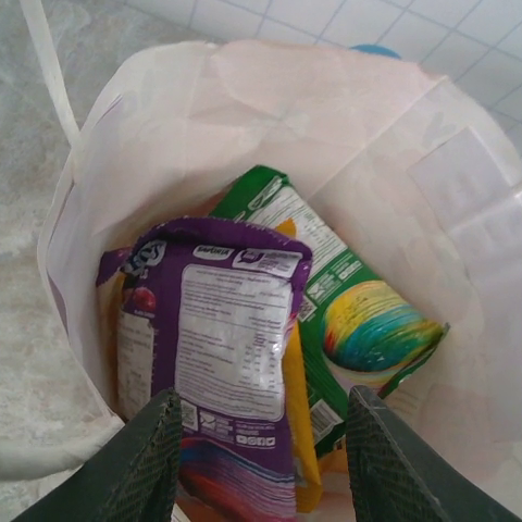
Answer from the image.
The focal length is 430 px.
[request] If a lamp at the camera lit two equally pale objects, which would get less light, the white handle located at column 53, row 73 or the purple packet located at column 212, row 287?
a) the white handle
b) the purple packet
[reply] a
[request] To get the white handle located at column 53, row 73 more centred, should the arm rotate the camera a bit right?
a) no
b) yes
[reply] a
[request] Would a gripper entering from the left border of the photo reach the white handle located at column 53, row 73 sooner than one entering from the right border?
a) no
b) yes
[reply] b
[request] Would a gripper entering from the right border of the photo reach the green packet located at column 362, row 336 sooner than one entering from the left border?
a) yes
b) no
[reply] a
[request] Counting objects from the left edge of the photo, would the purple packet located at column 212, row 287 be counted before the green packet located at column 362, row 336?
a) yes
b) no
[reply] a
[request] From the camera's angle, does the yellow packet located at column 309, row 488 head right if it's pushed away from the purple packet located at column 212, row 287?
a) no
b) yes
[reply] b
